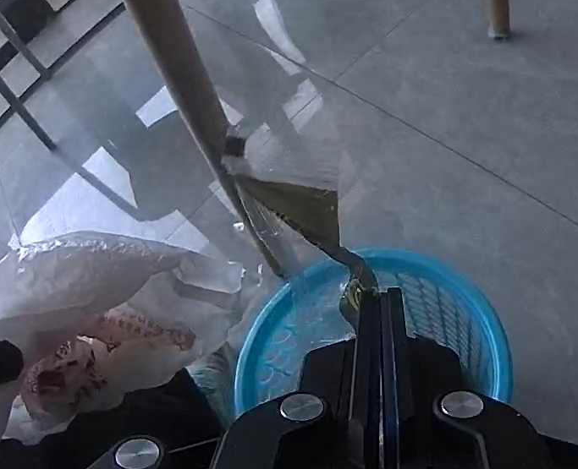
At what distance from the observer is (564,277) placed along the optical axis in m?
0.67

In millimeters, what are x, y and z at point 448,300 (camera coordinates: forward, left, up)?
(514, -161, -70)

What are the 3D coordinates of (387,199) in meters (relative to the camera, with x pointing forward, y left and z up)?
(0.850, -0.162, 0.058)

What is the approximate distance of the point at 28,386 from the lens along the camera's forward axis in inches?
8.34

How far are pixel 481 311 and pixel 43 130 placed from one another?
1266 mm

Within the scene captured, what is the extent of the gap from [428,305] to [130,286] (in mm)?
434

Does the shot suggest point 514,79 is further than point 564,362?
Yes

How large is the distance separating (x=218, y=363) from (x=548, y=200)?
22.01 inches

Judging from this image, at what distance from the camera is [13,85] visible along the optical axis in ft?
5.45

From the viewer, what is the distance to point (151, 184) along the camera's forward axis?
1.10 meters

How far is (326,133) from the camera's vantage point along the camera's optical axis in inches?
38.41

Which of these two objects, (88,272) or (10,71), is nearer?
(88,272)

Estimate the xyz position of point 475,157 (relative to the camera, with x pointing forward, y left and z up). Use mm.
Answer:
(821, -308, 126)

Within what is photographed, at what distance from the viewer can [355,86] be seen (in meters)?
1.01

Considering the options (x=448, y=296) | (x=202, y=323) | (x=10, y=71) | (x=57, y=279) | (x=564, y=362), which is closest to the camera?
(x=57, y=279)

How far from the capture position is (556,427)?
0.58m

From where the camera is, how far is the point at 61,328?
0.20 m

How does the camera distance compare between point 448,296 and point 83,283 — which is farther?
point 448,296

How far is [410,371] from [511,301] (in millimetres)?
660

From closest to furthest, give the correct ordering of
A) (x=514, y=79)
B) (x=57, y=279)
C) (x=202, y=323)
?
(x=57, y=279) < (x=202, y=323) < (x=514, y=79)

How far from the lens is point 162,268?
19.5 cm

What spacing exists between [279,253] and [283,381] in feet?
0.89

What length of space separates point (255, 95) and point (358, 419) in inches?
42.52
